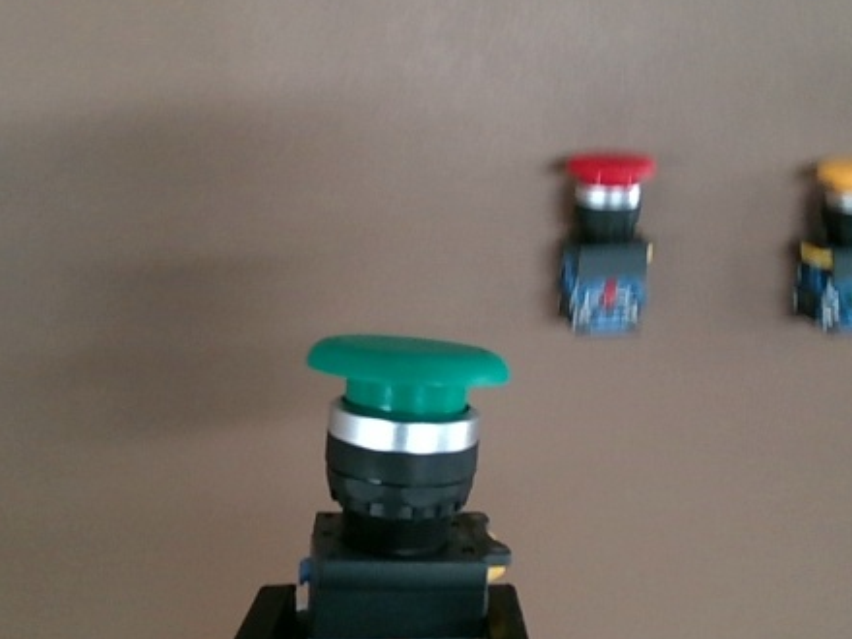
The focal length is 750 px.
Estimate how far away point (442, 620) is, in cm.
13.9
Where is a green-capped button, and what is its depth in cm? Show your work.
Location: (399, 376)
Edge pixels: (325, 372), (492, 385)
Size in the image = √((492 - 325)² + (385 - 372)²) = 168 px
Physical size ≈ 3.1 cm
Distance = focal length × physical size / size in the image = 750 × 3.1 / 168 = 13.8 cm
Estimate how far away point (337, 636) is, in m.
0.137
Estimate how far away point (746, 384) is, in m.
0.386
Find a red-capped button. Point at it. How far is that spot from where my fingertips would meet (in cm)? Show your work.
Where the fingertips would meet: pixel (387, 622), depth ≈ 16.4 cm
Red-capped button: pixel (593, 167), depth ≈ 31.5 cm
Ahead = object depth - fingertip depth = 31.5 - 16.4 = 15.1 cm
Right of the fingertips ≈ 7.7 cm
Down from the fingertips ≈ -13.7 cm
Total distance = √(ahead² + right² + down²) = √(15.1² + 7.7² + (-13.7)²) = 21.8 cm
